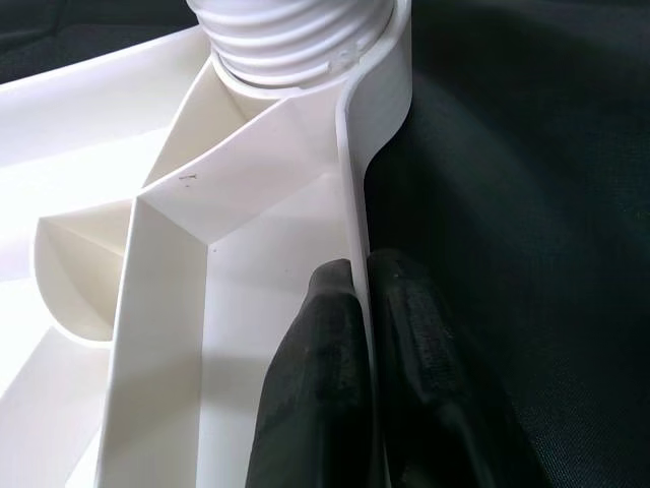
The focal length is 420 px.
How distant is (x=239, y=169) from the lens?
0.404 ft

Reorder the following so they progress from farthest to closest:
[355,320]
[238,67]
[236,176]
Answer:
1. [236,176]
2. [238,67]
3. [355,320]

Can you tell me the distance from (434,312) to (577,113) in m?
0.090

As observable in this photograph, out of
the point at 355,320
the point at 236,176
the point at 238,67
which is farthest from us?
the point at 236,176

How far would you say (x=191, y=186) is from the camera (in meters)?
0.127

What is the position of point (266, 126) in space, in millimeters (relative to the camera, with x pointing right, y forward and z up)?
(-17, 111, 31)

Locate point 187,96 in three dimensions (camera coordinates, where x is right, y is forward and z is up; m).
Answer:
(-0.050, 0.146, 0.052)

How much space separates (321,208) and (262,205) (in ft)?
0.069

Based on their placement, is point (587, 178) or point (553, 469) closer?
point (553, 469)

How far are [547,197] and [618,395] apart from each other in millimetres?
51

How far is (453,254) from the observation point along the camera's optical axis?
0.366 feet

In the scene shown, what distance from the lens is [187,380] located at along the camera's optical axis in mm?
119

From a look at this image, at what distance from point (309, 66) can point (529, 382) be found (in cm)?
8.9

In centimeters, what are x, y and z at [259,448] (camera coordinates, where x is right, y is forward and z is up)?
(-1.0, 6.0, -3.0)

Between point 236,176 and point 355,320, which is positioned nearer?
point 355,320

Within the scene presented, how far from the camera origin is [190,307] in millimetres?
133

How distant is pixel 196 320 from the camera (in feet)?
0.441

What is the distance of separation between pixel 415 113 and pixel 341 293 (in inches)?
3.30

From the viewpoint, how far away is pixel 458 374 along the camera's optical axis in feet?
0.184

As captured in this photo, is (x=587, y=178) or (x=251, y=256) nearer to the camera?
(x=587, y=178)

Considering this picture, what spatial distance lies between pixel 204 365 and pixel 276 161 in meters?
0.066

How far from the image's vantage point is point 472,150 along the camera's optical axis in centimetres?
12.3

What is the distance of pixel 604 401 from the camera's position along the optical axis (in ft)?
0.288
